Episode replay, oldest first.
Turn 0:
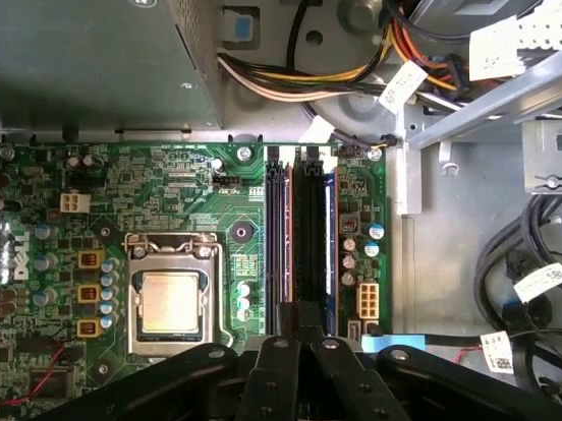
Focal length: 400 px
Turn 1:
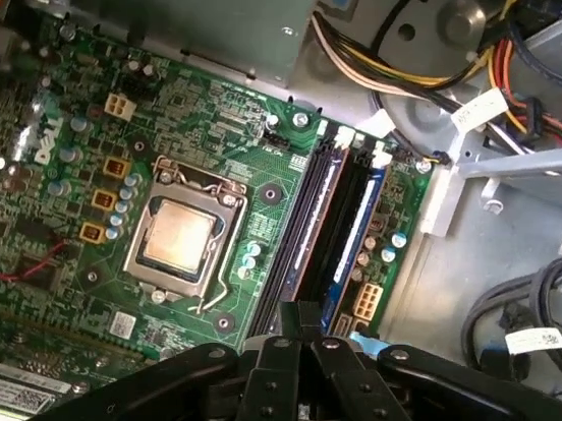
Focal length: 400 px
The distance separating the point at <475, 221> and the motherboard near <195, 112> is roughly 0.176 m.
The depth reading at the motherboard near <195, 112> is 0.214 m.
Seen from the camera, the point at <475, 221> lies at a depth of 0.245 m.
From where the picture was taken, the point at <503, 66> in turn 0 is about 0.126 m away.
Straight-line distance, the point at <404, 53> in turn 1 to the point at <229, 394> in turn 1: 0.203 m.
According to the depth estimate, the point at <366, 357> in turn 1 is 0.117 m from the camera.
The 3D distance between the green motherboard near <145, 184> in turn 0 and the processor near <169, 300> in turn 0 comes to 0.065 m.
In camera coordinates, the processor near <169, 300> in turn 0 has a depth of 0.213 m.
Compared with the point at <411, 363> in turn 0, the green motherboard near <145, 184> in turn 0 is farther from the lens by 0.110 m.
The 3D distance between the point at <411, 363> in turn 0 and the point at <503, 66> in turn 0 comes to 0.094 m.
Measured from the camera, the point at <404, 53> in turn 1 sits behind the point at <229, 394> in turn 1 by 0.122 m.
